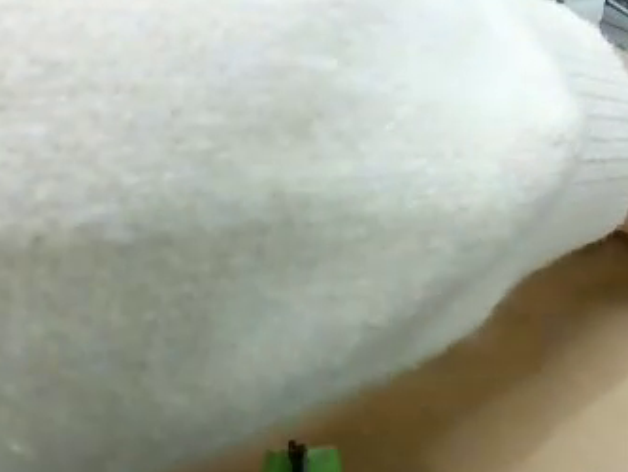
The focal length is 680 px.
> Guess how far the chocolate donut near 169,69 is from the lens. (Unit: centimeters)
not in the image
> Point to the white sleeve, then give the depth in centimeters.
53,170, 7 cm
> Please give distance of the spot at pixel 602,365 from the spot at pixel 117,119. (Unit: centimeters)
17 cm
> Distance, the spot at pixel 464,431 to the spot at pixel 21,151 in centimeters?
14 cm
